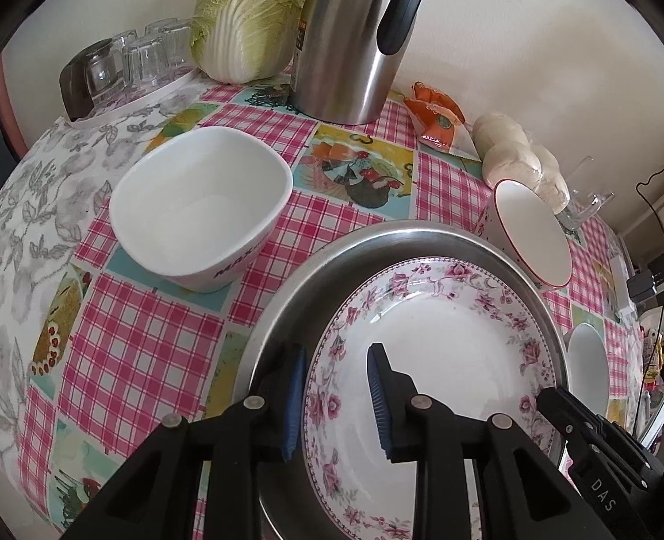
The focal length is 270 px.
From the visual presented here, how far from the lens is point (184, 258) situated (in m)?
0.180

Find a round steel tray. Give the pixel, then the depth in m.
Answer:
(291, 296), 0.121 m

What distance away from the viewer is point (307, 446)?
89mm

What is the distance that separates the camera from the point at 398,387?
87 mm

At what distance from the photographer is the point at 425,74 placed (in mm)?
364

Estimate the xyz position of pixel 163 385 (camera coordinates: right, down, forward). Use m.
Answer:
(-0.111, 0.074, 0.141)

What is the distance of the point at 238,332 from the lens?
0.552 feet

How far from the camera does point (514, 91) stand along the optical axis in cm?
32.7

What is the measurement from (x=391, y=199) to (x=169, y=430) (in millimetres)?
242

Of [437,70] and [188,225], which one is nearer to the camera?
[188,225]

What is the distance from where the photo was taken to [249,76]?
11.14 inches

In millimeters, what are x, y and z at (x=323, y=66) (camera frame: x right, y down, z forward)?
(-10, -219, 232)

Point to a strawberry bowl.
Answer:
(532, 234)

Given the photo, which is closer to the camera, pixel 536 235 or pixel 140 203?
pixel 140 203

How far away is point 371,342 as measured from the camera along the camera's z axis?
14.4cm

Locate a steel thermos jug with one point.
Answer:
(348, 43)

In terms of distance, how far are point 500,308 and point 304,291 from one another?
0.138 metres

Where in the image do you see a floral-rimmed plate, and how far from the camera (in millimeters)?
(446, 359), 154 millimeters

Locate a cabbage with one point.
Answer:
[242, 22]

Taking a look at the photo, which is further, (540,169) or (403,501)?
(540,169)

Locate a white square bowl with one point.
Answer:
[198, 203]

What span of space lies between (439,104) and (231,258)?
1.187 feet

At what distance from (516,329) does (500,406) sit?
0.056m
